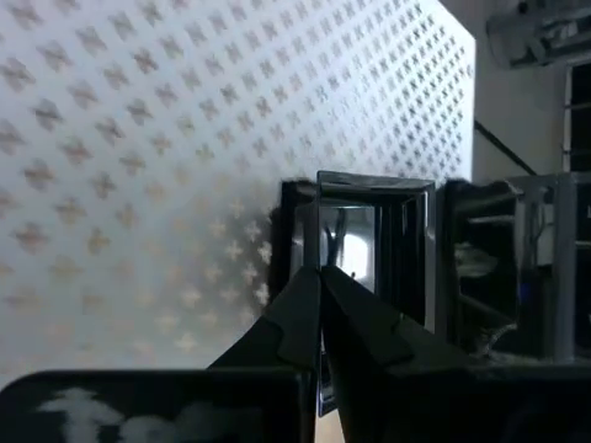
[request] please estimate depth for the square mini plate at column 372, row 266
[reply] approximately 15.9 centimeters
[request] Which is closer to the camera if you compare the surface at column 584, row 179 and the surface at column 494, row 326?
[reply] the surface at column 494, row 326
[request] I'd like to know which is nearer the camera: the surface at column 589, row 41 or the surface at column 289, row 363.
[reply] the surface at column 289, row 363
[request] How far does the surface at column 187, row 347 lie from the point of view of this shot?
[reply] approximately 13.2 centimeters
[request] Which is farther away in this picture, the surface at column 483, row 89 or the surface at column 314, row 80?
[reply] the surface at column 483, row 89
[request] How long would a straight line from the square mini plate at column 372, row 266 to the surface at column 187, row 347 be?
[reply] approximately 7.5 centimeters
